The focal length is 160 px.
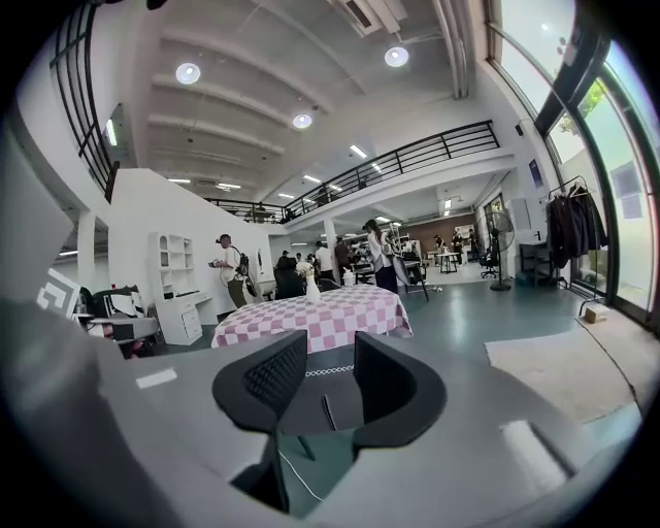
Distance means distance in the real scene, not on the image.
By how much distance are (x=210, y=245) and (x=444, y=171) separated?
519.3cm

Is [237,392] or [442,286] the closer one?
[237,392]

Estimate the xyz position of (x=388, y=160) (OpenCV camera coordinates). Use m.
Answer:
(1.437, -2.457, 3.332)

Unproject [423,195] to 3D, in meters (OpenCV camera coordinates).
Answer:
(2.368, -1.629, 3.438)

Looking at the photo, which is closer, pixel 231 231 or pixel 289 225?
pixel 231 231

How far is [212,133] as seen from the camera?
3.182 metres

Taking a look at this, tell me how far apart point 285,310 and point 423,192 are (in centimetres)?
392.2

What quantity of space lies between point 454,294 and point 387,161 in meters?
3.377

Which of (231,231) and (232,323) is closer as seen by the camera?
(232,323)

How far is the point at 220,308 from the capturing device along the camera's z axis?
2.825m

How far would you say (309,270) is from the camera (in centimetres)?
112.8

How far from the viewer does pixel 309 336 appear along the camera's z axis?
2.745ft

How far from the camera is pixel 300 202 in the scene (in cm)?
550.9

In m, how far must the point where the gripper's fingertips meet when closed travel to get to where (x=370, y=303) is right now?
0.880

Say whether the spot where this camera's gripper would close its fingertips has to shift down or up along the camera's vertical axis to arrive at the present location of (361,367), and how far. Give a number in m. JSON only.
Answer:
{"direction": "down", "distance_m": 0.020}

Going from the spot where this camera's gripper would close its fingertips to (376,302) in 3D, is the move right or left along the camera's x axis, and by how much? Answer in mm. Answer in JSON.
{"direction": "right", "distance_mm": 298}

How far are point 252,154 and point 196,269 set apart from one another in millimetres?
4598

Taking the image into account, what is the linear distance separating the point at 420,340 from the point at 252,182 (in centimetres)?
777.4

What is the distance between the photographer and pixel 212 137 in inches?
133.46

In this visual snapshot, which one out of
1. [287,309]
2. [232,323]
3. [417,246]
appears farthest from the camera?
[417,246]

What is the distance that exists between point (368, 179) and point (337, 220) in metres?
1.550

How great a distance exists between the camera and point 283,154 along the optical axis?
16.732 ft

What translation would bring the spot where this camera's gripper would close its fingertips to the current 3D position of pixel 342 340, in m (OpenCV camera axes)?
(0.083, 0.441, 0.766)

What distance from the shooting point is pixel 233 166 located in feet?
16.127

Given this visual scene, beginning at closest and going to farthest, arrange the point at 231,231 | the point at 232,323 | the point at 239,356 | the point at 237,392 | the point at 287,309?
the point at 237,392, the point at 239,356, the point at 232,323, the point at 287,309, the point at 231,231

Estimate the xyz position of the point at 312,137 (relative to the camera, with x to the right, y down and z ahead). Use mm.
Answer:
(-569, -3999, 4307)

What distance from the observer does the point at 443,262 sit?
4.779 meters
